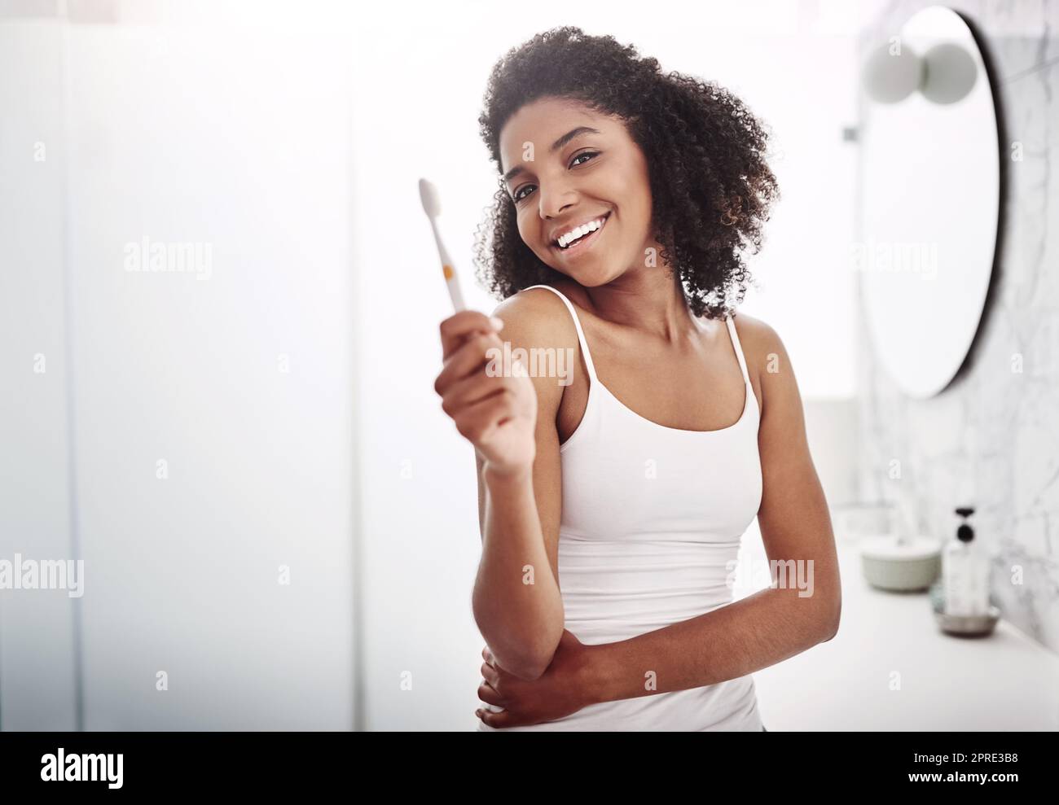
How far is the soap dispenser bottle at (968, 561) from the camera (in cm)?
98.2
